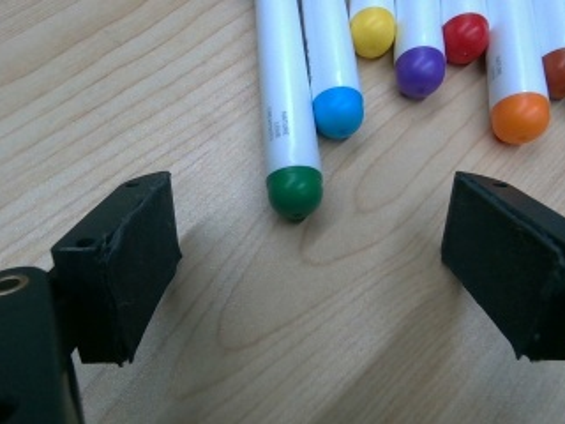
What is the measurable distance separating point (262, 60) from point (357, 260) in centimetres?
6.7

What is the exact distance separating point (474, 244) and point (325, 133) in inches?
2.02

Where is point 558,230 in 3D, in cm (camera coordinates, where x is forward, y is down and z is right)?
(6.0, 0.3, 4.4)

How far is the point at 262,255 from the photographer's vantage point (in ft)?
0.337

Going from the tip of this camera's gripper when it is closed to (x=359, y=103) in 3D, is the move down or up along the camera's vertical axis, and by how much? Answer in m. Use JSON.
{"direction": "up", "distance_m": 0.026}

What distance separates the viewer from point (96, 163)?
0.114 metres

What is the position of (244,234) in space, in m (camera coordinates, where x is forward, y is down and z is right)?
(0.105, 0.006, -0.010)

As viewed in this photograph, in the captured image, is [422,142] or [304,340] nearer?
[304,340]

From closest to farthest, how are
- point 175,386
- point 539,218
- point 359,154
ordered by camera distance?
point 539,218, point 175,386, point 359,154

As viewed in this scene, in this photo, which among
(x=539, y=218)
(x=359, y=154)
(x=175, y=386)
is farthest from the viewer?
(x=359, y=154)

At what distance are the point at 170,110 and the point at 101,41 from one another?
1.64 inches

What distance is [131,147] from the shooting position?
11.7 cm

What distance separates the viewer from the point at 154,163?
115mm

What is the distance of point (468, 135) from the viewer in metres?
0.119

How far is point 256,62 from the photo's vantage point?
0.430 ft

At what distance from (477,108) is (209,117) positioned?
8.7 centimetres

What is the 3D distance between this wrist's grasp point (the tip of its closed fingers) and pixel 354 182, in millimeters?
16

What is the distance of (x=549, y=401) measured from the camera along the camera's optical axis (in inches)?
3.43

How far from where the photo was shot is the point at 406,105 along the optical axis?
12.3 cm

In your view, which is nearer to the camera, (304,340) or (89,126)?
(304,340)

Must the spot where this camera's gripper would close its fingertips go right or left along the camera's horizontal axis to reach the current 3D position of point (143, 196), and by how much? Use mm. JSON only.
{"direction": "left", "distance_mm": 33}

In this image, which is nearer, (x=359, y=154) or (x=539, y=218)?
(x=539, y=218)

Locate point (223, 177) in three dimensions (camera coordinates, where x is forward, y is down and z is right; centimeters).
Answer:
(11.2, -1.0, -1.7)

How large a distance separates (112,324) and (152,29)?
113mm

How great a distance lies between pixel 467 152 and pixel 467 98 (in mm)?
22

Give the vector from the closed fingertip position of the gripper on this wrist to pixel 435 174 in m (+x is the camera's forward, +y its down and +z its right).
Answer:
(0.005, -0.007, 0.039)

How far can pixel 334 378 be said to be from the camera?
0.295 ft
